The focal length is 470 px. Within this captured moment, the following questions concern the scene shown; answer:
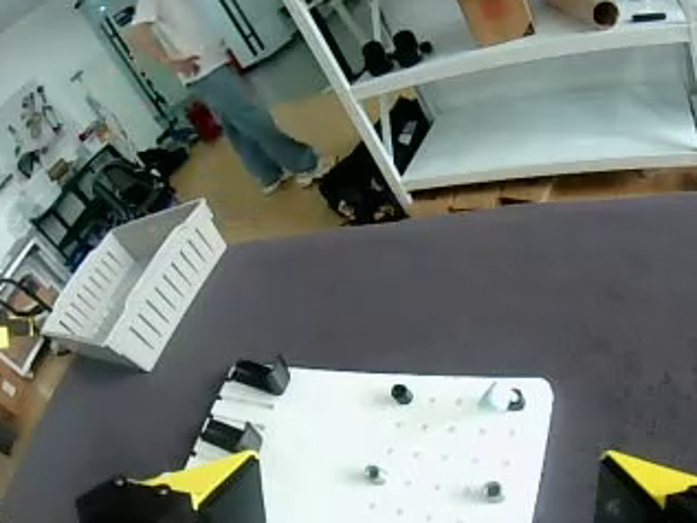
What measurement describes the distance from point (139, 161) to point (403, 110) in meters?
3.010

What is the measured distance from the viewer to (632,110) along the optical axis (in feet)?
4.477

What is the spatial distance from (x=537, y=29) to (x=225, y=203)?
223.2cm

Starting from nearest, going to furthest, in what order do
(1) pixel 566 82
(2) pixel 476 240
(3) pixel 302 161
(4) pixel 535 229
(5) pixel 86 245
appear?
(4) pixel 535 229 < (2) pixel 476 240 < (1) pixel 566 82 < (3) pixel 302 161 < (5) pixel 86 245

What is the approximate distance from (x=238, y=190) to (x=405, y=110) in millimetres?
1403

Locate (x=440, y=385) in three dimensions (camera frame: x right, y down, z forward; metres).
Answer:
(0.062, 0.085, 0.305)

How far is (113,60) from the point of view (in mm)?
3804

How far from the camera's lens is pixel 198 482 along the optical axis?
3.41 inches

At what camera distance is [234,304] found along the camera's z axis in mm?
537

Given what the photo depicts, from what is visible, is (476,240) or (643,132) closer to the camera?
(476,240)

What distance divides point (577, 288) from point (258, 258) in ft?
1.294

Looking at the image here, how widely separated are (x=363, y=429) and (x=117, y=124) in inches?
180.14

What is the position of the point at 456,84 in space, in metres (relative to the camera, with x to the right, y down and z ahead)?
(0.431, -0.765, 1.854)

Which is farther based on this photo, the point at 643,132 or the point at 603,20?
the point at 643,132

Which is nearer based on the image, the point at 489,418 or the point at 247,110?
the point at 489,418

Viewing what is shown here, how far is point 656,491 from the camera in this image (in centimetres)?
6.3

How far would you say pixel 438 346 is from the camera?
33.9 centimetres

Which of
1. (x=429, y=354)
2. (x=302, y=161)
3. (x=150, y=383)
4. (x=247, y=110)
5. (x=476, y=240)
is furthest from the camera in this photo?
(x=302, y=161)

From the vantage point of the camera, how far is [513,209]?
406 millimetres

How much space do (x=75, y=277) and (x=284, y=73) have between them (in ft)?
13.821

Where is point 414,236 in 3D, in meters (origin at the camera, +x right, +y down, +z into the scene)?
(0.064, -0.025, 0.451)

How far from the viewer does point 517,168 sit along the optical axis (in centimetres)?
146.1

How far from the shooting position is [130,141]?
4.137 m
